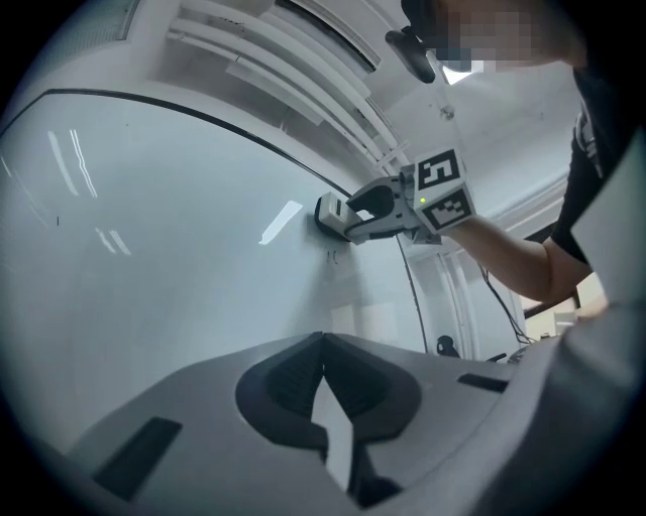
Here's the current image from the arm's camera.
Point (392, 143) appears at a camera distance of 116.3 centimeters.
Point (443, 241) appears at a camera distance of 136.2 centimeters.
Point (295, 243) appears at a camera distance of 22.0 centimeters.
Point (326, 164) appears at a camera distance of 118.5 centimeters.
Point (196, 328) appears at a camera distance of 10.5 centimeters.
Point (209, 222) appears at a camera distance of 14.6 centimeters.
